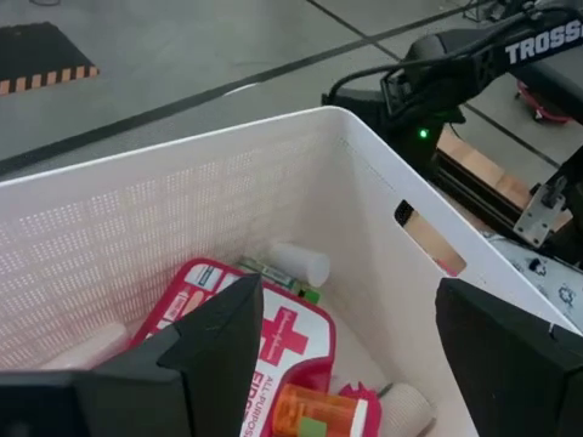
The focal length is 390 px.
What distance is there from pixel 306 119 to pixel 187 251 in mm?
168

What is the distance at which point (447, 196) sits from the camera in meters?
0.684

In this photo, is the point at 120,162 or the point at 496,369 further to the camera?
the point at 120,162

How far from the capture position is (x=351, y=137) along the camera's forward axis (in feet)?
1.218

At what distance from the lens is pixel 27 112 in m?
1.740

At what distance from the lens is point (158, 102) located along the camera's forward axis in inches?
77.44

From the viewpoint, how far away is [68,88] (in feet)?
6.200

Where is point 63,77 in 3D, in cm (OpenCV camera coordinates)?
(-108.1, -67.3, 192.8)

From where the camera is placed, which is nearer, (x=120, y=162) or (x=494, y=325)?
(x=494, y=325)

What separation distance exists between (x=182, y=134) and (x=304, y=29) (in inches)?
58.71

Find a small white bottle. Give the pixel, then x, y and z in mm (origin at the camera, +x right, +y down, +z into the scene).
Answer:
(293, 260), at (2, 43, 404)

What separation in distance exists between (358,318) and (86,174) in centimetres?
31.7

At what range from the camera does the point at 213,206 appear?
36.2 centimetres

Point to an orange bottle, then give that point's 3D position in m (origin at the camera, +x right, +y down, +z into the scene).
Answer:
(316, 413), at (0.018, 0.142, 0.284)

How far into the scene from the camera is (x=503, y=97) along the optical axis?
9.419 ft

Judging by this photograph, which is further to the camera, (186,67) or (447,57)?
(186,67)

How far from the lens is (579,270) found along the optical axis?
1.868 feet

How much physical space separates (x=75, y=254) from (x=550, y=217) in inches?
28.18

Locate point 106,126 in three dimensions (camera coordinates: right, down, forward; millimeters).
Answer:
(-817, -405, 1785)
